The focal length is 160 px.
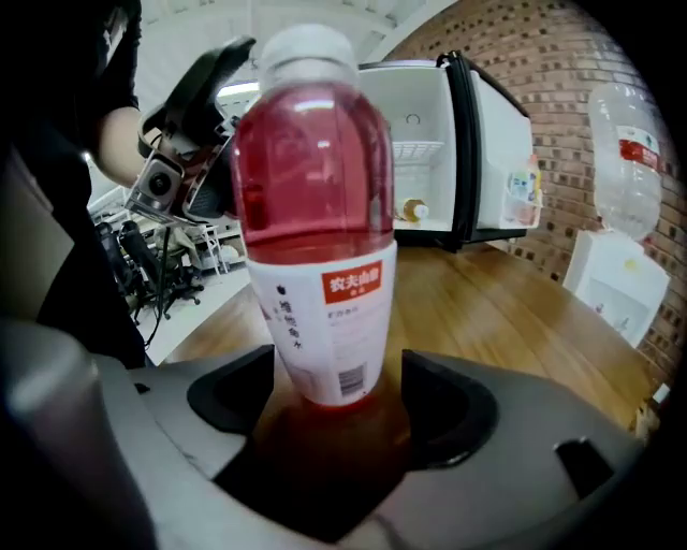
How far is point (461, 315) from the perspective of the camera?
6.53 inches

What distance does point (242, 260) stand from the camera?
2.443 meters

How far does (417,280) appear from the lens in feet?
0.833

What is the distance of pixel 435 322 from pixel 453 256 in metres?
0.257

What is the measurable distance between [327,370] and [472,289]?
255mm

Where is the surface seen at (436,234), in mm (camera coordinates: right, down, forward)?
(244, -90, 369)

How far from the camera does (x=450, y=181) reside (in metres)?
0.314

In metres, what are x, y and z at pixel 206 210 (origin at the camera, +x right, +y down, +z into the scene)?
(-0.113, -0.051, 0.110)

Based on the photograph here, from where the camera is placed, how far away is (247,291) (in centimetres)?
26.1

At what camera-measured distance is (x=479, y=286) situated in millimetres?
214

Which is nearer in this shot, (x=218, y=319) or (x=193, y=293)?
(x=218, y=319)

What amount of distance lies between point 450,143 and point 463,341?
1.369 ft

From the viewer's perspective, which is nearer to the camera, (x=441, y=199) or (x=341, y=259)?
(x=341, y=259)

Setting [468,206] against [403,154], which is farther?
[403,154]

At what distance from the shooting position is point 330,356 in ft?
0.213

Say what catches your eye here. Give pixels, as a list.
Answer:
- red drink bottle (316, 215)

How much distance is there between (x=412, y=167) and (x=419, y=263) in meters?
0.393

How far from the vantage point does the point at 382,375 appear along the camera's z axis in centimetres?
11.6
